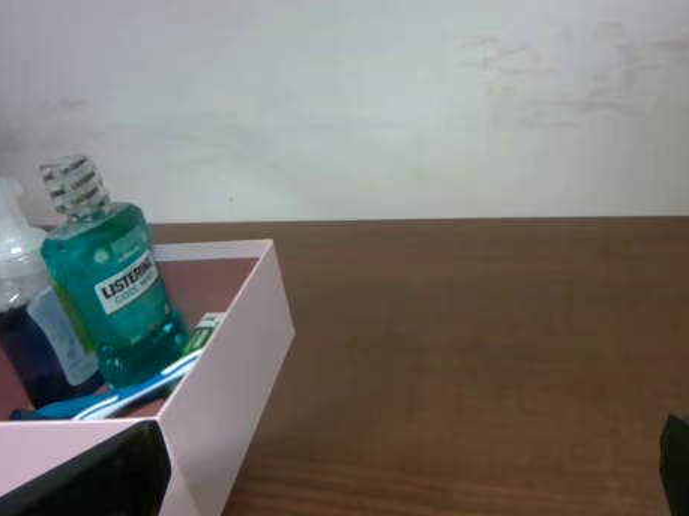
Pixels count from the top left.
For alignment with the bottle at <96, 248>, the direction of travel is left.
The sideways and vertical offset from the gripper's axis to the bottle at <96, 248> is 0.208 meters left and 0.053 meters down.
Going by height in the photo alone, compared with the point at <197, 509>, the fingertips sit higher.
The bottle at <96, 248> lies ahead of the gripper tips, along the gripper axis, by 0.231 meters.
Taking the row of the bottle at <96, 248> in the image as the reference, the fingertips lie below it.
